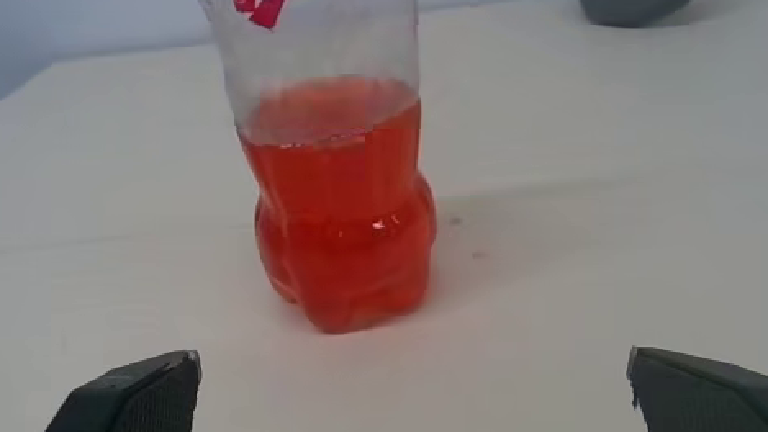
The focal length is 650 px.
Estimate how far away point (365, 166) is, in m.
0.196
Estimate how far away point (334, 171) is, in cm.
19.4
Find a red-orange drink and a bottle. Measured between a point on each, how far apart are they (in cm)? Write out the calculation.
Red-orange drink: at (344, 210), depth ≈ 20.2 cm
Bottle: at (308, 0), depth ≈ 17.3 cm
Offset in the image plane ≈ 5.3 cm
Depth offset = 20.2 − 17.3 = 2.9 cm
Total distance = √(offset in the image plane² + depth offset²) = √(5.3² + 2.9²) = 6.0 cm
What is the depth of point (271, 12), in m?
0.173
